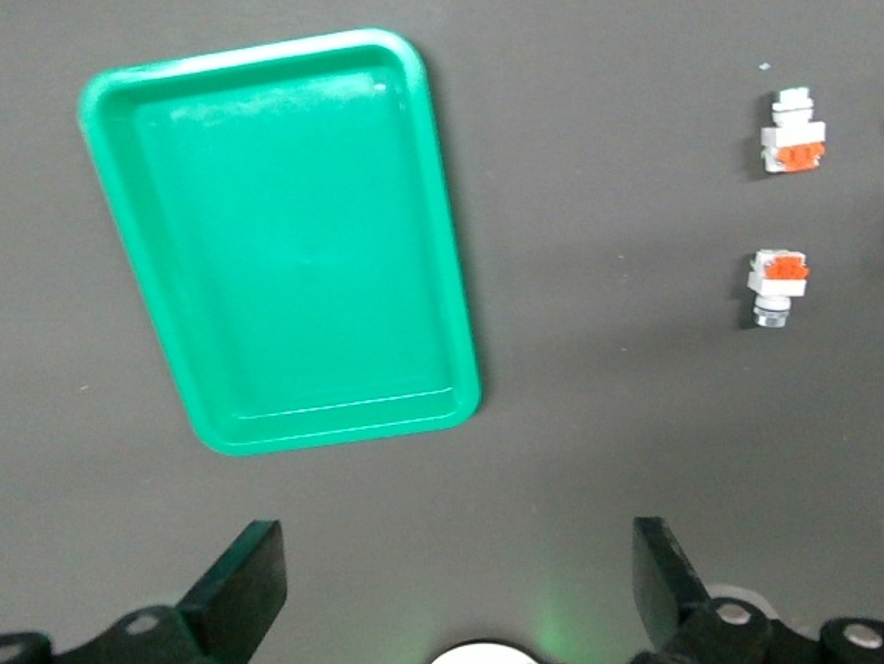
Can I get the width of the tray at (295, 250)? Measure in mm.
267 millimeters
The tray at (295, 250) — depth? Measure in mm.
512 millimeters
